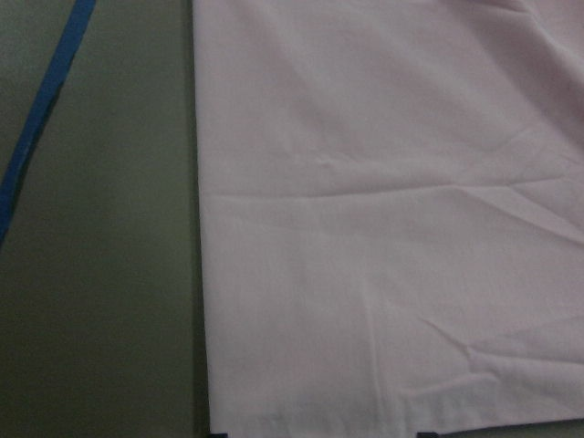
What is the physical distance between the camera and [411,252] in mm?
203

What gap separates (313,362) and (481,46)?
19.6cm

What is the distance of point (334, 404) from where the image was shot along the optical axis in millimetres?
181

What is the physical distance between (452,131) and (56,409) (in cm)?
22.4

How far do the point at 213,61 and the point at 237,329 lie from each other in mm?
135

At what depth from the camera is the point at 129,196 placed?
0.646 ft

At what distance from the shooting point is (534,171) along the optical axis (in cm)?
22.3

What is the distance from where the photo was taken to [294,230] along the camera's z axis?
20.0cm

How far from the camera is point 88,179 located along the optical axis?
197 millimetres

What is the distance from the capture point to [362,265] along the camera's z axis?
19.8 cm

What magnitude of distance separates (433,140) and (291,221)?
0.285ft

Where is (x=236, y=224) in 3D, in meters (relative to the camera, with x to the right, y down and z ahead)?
(-0.026, 0.002, 0.198)

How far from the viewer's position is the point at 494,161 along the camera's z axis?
0.22 metres

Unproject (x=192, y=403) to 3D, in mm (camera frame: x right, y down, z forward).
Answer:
(-42, 76, 177)

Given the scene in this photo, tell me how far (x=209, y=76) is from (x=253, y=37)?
33 millimetres

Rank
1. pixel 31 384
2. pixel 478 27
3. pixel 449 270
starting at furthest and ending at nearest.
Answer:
pixel 478 27
pixel 449 270
pixel 31 384

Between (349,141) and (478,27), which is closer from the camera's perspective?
(349,141)

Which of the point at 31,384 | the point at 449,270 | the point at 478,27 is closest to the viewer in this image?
the point at 31,384

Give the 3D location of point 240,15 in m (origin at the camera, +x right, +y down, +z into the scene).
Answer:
(-0.028, -0.111, 0.227)

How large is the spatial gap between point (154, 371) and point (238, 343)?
0.04 metres

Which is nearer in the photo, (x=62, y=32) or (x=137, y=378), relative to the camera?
(x=137, y=378)

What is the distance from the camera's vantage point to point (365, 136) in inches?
8.52
